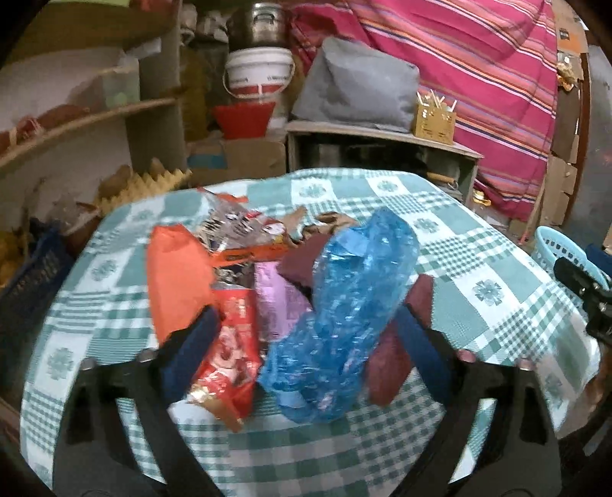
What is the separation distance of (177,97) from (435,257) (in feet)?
2.634

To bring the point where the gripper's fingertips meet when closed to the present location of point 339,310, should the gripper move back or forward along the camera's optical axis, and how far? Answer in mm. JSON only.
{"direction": "back", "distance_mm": 25}

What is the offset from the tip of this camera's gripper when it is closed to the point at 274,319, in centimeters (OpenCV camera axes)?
(-2.2, 1.9, 2.9)

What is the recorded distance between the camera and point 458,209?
14.87 inches

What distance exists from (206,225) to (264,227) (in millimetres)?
68

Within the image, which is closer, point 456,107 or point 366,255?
point 366,255

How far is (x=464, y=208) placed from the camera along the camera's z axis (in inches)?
14.98

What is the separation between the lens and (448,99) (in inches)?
33.42

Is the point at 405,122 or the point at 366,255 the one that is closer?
the point at 366,255

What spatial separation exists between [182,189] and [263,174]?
272 mm

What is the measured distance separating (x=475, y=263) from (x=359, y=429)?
0.826 ft

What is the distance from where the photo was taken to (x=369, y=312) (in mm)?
104

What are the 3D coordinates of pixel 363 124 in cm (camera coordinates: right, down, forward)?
(22.2, -45.4, 80.5)

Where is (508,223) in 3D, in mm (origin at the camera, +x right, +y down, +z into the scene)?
(1520, -153, 1285)

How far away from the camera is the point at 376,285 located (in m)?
0.104

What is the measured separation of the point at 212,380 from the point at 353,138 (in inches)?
37.65

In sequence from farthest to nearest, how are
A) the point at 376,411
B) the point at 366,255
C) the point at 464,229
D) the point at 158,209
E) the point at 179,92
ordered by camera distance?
the point at 179,92
the point at 158,209
the point at 464,229
the point at 376,411
the point at 366,255

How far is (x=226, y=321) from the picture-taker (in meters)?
0.132

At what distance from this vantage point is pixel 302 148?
34.96 inches

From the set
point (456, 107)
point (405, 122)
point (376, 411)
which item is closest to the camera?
point (376, 411)

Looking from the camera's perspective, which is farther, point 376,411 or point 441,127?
point 441,127

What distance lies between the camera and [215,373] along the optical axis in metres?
0.116

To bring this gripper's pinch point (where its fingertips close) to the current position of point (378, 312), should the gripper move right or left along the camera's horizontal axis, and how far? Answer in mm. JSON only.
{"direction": "right", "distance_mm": 34}

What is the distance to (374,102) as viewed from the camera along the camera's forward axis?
73.3cm

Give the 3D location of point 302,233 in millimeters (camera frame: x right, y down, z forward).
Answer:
(-3, -11, 259)

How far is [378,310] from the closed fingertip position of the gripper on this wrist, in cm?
4.3

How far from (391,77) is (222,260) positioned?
34.44 inches
